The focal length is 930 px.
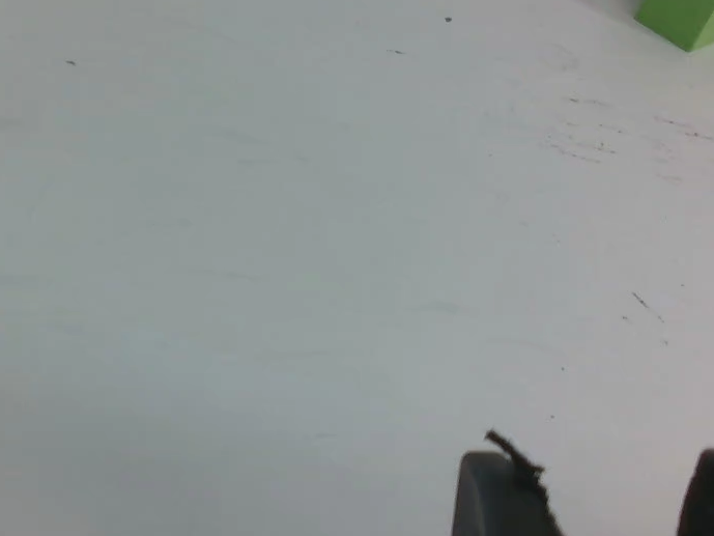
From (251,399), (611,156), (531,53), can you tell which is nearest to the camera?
(251,399)

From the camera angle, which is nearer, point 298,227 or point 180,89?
point 298,227

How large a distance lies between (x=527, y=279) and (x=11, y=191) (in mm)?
172

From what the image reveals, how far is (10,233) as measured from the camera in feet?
0.89

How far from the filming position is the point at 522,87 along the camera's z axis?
0.42 meters

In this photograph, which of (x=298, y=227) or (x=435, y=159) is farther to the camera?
(x=435, y=159)

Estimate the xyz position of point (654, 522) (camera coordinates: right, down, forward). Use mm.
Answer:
(79, 69, 264)

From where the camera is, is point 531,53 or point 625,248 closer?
point 625,248

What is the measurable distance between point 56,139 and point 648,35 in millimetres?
312

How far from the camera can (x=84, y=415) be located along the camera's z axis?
0.23 metres

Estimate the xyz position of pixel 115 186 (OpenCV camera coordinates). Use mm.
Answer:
(-79, -27, 301)

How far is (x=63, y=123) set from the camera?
31.7 cm

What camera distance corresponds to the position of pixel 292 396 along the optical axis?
0.26m

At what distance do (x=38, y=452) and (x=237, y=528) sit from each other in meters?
0.05

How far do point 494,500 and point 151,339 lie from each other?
175 millimetres

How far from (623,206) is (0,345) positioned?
240 millimetres

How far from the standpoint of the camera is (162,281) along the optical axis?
0.905ft

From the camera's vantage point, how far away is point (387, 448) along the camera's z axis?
25.5 cm

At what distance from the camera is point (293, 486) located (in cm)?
23.8

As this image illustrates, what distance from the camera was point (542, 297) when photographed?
320 millimetres

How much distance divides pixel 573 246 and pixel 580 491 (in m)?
0.11

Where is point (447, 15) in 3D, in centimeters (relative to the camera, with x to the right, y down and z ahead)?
(4.2, -11.9, 45.1)

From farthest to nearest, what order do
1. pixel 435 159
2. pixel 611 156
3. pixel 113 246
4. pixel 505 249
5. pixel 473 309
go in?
pixel 611 156
pixel 435 159
pixel 505 249
pixel 473 309
pixel 113 246
